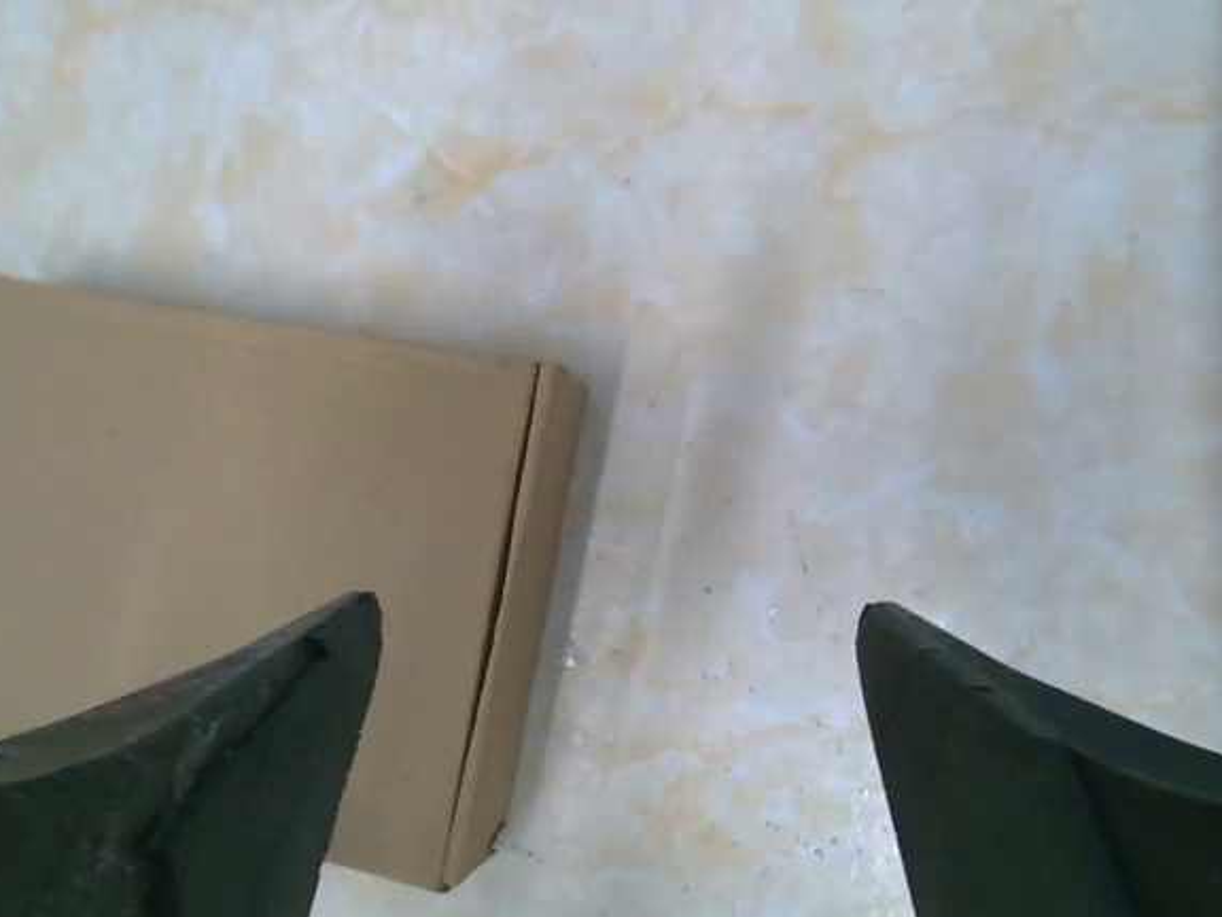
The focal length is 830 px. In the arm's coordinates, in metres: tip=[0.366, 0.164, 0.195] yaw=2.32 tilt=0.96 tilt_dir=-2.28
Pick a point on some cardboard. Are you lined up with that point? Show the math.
Cardboard: at (175, 476)
Where the gripper would land, going straight down: (688, 605)
Error right in the picture ≈ -0.176 m
Error up in the picture ≈ 0.045 m
Picture right, in the arm's axes = (cos(yaw), sin(yaw)) = (cos(2.32), sin(2.32)) = (-0.681, 0.732)
Picture up, in the arm's axes = (-sin(yaw), cos(yaw)) = (-0.732, -0.681)
Move = error right × picture right + error up × picture up = -0.176 × (-0.681, 0.732) + 0.045 × (-0.732, -0.681) = (0.087, -0.159) m
Goal = tip + move = (0.366, 0.164) + (0.087, -0.159) = (0.453, 0.005) m
Length of the move = √(0.087² + (-0.159)²) = 0.181 m
Lined up (within 0.02 m)? 0.181 ≥ 0.02, so no
